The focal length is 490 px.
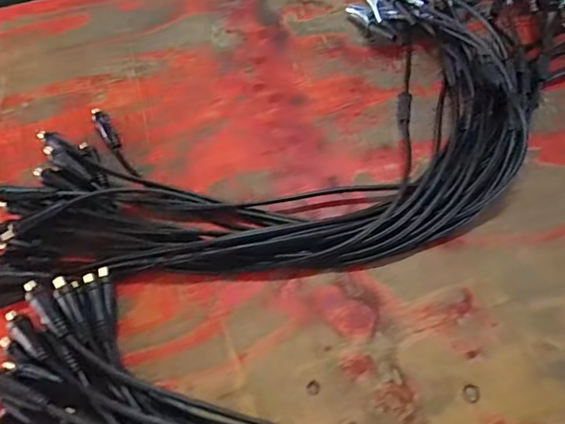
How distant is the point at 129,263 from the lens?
707mm

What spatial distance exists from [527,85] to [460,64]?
0.12m

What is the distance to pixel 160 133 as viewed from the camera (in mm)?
849

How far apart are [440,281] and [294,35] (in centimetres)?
55.0

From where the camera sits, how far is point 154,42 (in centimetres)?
96.2

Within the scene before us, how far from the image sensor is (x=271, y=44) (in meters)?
0.95

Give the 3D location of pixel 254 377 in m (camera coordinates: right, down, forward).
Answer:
(-0.036, 0.209, 0.642)

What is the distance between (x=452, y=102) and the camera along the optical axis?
84.2 cm

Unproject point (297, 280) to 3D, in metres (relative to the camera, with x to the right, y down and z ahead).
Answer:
(0.021, 0.098, 0.717)

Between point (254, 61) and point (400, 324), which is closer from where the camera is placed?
point (400, 324)

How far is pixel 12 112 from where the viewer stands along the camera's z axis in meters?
0.88

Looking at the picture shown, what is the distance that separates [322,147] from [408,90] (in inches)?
7.86

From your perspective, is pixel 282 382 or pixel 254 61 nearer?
pixel 282 382

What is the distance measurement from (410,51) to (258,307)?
582 millimetres

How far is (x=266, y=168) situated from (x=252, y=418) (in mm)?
369

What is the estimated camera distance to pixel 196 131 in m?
0.85

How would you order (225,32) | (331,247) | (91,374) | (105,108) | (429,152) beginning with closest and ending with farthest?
(91,374), (331,247), (429,152), (105,108), (225,32)

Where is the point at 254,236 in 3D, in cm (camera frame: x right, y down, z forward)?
(-4.3, 3.6, 73.4)

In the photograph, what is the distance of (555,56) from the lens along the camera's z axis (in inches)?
35.72

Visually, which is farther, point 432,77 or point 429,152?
point 432,77

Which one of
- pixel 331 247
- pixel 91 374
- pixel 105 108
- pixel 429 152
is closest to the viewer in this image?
pixel 91 374

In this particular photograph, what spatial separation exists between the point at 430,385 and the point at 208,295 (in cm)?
31.6

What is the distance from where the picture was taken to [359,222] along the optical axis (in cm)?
73.2
